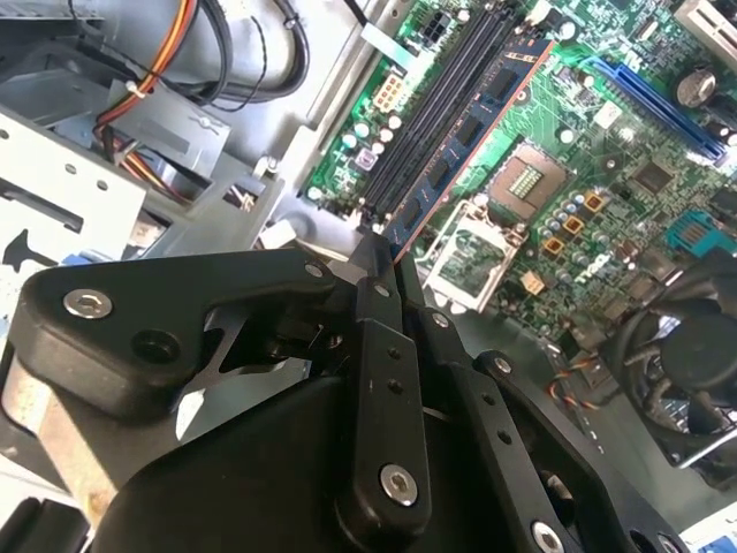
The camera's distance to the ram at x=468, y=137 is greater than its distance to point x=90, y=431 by 84 millimetres.
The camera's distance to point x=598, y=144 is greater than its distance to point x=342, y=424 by 204 millimetres.
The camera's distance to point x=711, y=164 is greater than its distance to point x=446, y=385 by 191 millimetres.
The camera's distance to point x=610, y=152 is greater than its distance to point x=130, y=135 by 44 millimetres.
